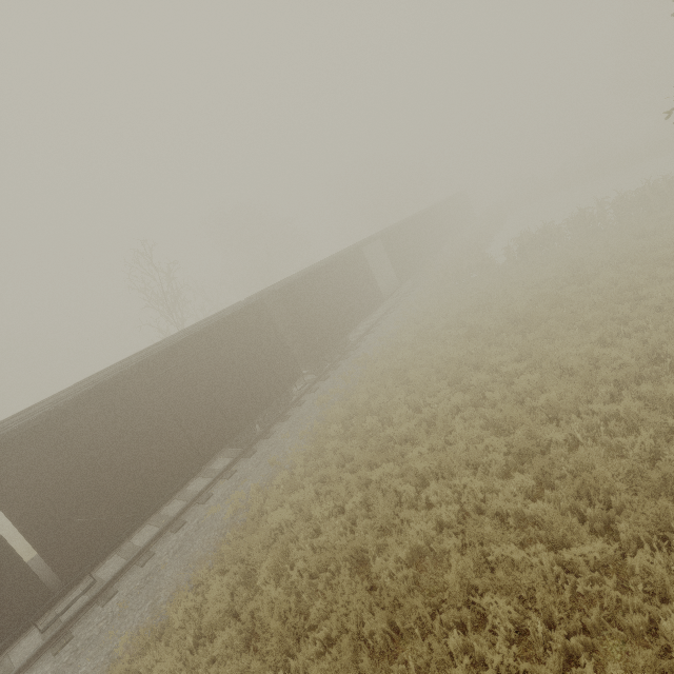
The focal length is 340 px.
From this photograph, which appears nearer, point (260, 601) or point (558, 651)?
point (558, 651)

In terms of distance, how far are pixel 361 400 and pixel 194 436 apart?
19.0ft

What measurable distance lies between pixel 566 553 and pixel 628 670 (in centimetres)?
125

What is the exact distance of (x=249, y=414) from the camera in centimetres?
1192

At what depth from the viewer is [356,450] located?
32.9ft

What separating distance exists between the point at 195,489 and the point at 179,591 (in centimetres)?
401

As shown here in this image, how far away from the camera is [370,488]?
8008 millimetres

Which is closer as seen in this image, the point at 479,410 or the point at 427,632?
the point at 427,632

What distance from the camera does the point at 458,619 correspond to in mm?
4965

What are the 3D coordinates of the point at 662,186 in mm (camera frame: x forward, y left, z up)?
(17688, -17107, 7876)

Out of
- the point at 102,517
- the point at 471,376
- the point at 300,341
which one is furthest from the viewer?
the point at 300,341

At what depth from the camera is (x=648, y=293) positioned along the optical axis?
1090 centimetres

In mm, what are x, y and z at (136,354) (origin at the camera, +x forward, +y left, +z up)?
(10453, 6223, -539)

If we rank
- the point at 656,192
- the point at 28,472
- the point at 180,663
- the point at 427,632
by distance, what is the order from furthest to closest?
1. the point at 656,192
2. the point at 28,472
3. the point at 180,663
4. the point at 427,632

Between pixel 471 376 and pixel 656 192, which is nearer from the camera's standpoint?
pixel 471 376

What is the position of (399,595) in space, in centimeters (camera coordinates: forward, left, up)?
(554, -103, -425)

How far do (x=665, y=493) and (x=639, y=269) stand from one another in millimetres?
10304

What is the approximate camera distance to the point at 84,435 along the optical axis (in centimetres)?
828

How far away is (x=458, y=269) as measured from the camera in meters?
22.9

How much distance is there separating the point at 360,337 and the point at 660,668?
16409 millimetres
